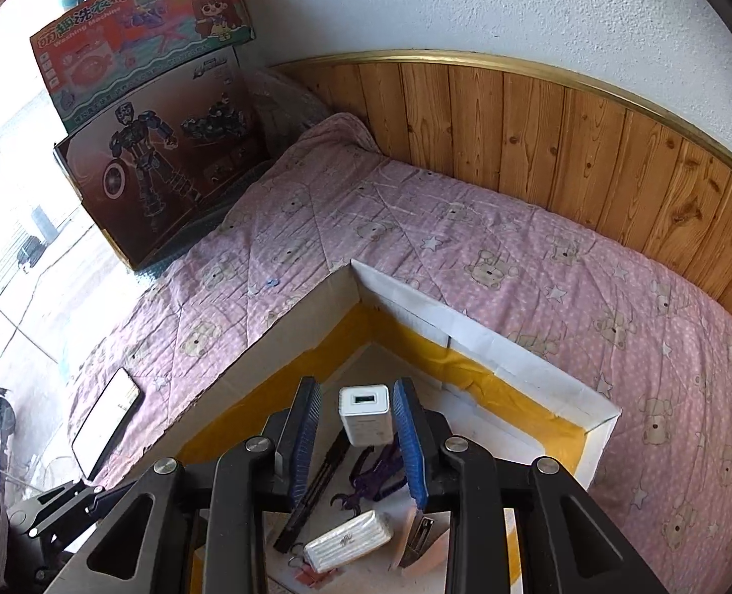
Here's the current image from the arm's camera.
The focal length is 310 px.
What distance is the spot at pixel (407, 145) from the camera at?
(A) 0.32 metres
(B) 0.54 metres
(C) 0.19 metres
(D) 0.91 metres
(B) 0.54 metres
Less than 0.38 metres from the camera: is that where the spot at pixel (281, 211) is?
(A) Yes
(B) No
(B) No
Of the two, the spot at pixel (384, 90) and the spot at pixel (98, 369), which one is farther back?
(A) the spot at pixel (98, 369)
(B) the spot at pixel (384, 90)
(B) the spot at pixel (384, 90)
Can you tell how far the spot at pixel (120, 444) is from the camera?
(A) 0.27 metres
(B) 0.53 metres
(A) 0.27 metres
From the camera, how far is the spot at pixel (443, 549)?
(A) 0.10 metres
(B) 0.30 metres
(C) 0.17 metres
(C) 0.17 metres
Has the spot at pixel (432, 314) got more than 0.09 metres of space between it and the camera?
(A) No
(B) Yes
(B) Yes
How far do you reckon the spot at pixel (120, 444) is from the spot at pixel (407, 145)?
(A) 0.68 metres
(B) 0.38 metres
(A) 0.68 metres
